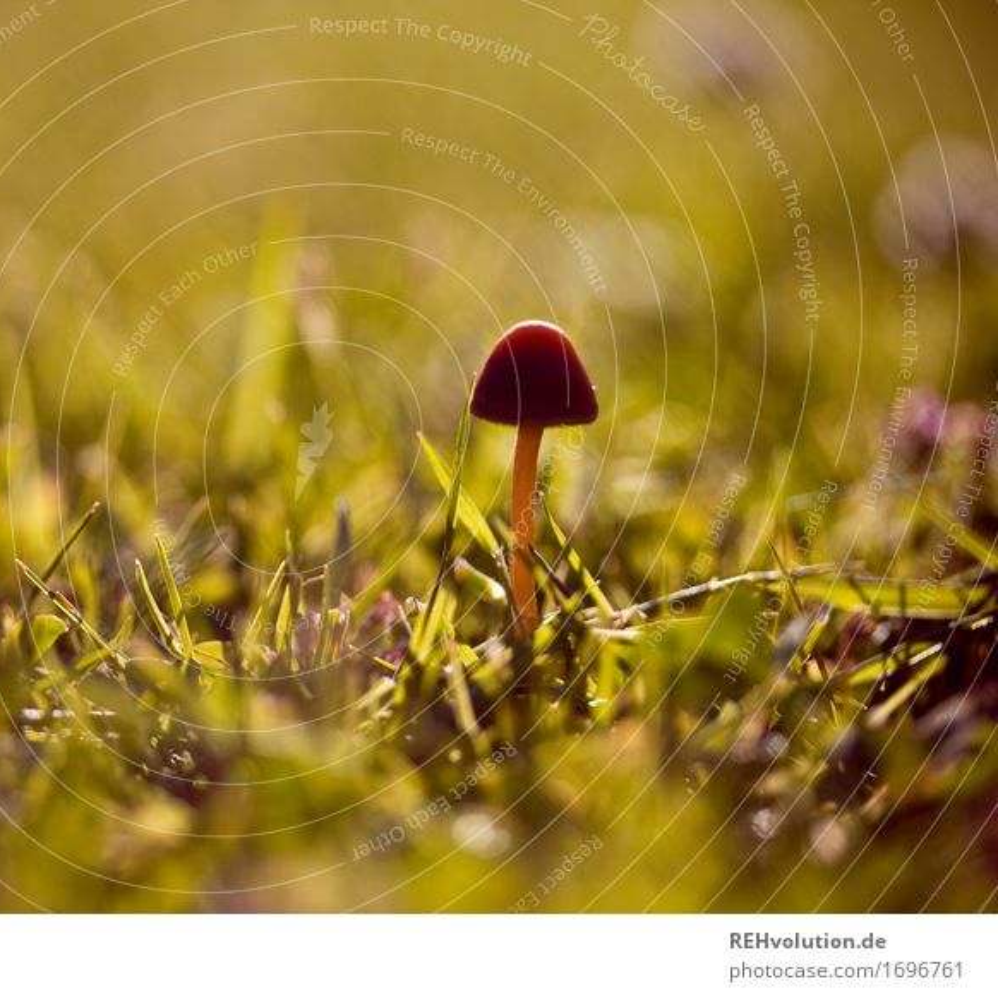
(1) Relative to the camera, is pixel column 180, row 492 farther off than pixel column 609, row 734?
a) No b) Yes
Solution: b
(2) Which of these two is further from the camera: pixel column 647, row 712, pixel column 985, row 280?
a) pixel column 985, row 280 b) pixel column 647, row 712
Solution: a
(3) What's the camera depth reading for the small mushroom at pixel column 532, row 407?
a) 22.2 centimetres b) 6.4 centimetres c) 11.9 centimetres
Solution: a
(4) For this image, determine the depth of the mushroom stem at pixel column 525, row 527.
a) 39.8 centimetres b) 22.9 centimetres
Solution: b
